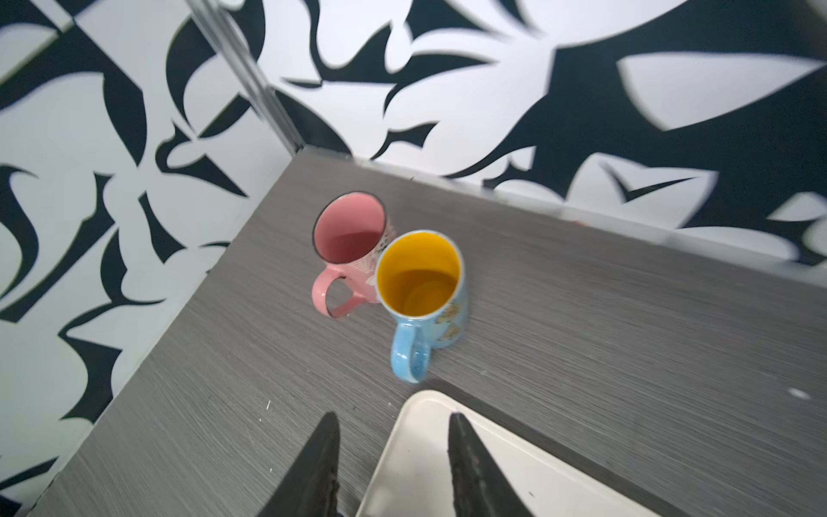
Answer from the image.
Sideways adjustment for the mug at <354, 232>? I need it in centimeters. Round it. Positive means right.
-5
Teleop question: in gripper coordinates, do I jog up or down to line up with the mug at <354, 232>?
down
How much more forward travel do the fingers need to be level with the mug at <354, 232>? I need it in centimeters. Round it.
27
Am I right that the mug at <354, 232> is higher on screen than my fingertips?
yes
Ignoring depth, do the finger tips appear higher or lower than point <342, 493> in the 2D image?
higher
